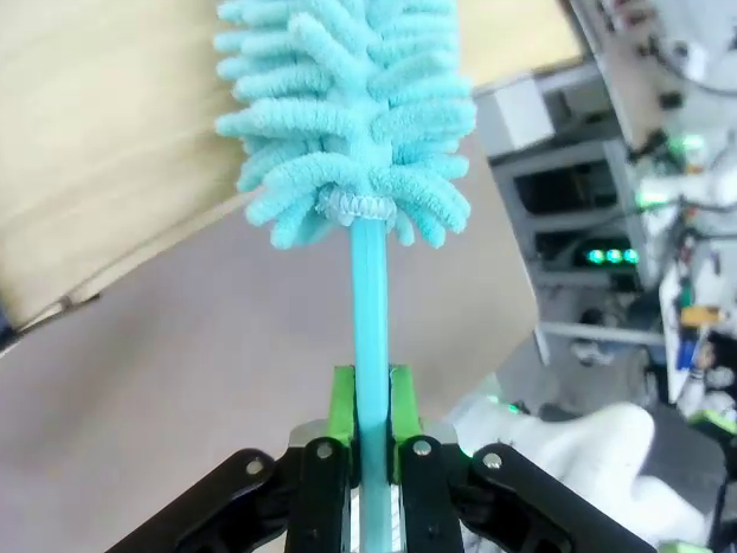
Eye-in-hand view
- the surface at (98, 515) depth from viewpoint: 15 inches
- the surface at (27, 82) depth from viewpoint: 4 inches
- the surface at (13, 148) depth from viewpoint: 4 inches
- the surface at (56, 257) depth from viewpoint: 5 inches
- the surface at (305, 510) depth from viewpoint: 3 inches
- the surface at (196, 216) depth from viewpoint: 6 inches
